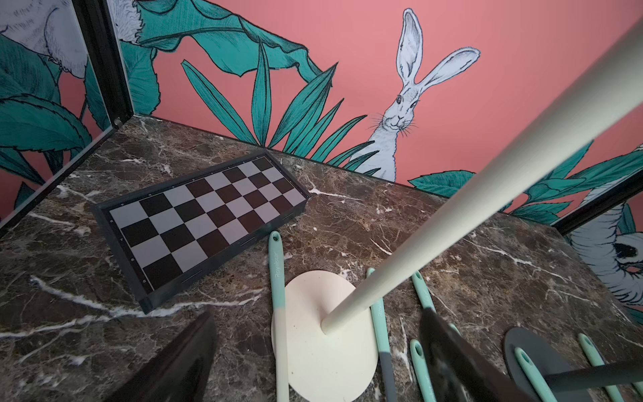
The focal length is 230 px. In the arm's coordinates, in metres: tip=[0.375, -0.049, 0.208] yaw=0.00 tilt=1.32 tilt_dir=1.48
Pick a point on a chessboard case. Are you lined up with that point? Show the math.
Chessboard case: at (150, 297)
Spot straight below the gripper: (251, 399)
Error right in the image ≈ -0.115 m
Error up in the image ≈ 0.064 m
Image right, in the arm's axes = (cos(yaw), sin(yaw)) = (cos(0.00), sin(0.00)) = (1.000, 0.000)
Image up, in the arm's axes = (-sin(yaw), cos(yaw)) = (0.000, 1.000)
Move = error right * image right + error up * image up = -0.115 * (1.000, 0.000) + 0.064 * (0.000, 1.000) = (-0.115, 0.064) m
Target = tip + move = (0.375, -0.049) + (-0.115, 0.064) = (0.260, 0.015) m
Distance to move = sqrt((-0.115)^2 + 0.064^2) = 0.132 m
Lined up (within 0.02 m)? 0.132 >= 0.02, so no
